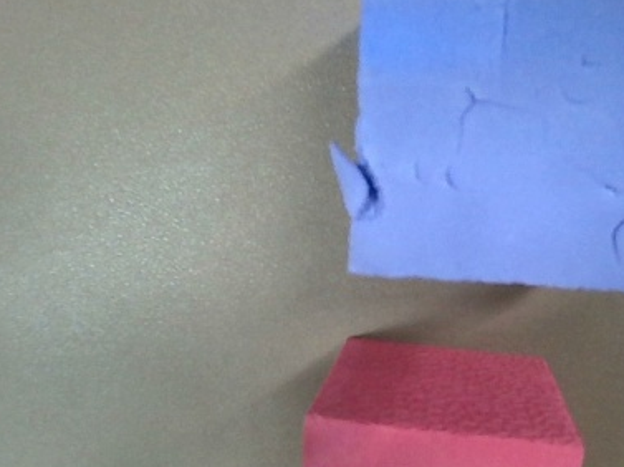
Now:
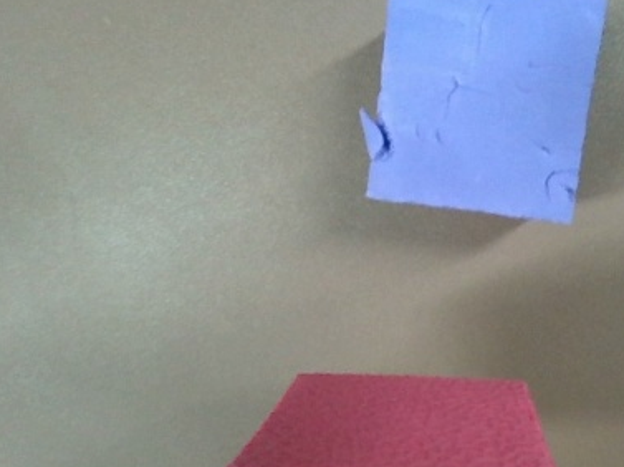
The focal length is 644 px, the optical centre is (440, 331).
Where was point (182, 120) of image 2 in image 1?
[100, 159]
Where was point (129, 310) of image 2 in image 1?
[58, 407]
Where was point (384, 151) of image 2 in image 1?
[370, 204]
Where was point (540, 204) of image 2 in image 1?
[605, 268]
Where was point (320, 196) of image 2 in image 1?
[291, 248]
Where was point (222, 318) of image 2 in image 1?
[177, 410]
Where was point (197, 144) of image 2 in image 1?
[123, 191]
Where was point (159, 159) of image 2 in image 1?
[75, 213]
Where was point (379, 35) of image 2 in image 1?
[354, 30]
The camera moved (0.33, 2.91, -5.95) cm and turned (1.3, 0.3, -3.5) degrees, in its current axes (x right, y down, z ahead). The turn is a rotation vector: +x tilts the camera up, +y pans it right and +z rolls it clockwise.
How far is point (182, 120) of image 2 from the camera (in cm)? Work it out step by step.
In image 1: (100, 159)
Lens distortion: small
Without the rotation = (100, 159) rotated by (-1.3, -0.3, 3.5) degrees = (108, 154)
Parallax in x = 108 - 182 = -74 px
Pixels from centre = 108 - 440 = -332 px
Depth = (focal length * move right - pixels from centre * move ahead) / parallax = (644 * 0.33 - (-332) * (-5.95)) / (-74) = (212.52 - 1975.4) / (-74) = -1762.88 / (-74) = 23.8 cm
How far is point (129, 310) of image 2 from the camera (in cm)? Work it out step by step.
In image 1: (58, 407)
Lens distortion: small
Without the rotation = (58, 407) rotated by (-1.3, -0.3, 3.5) degrees = (48, 398)
Parallax in y = 398 - 310 = 88 px
Pixels from centre = 398 - 331 = 67 px
Depth = (focal length * move down - pixels from centre * move ahead) / parallax = (644 * 2.91 - 67 * (-5.95)) / 88 = (1874.04 - (-398.65)) / 88 = 2272.69 / 88 = 25.8 cm
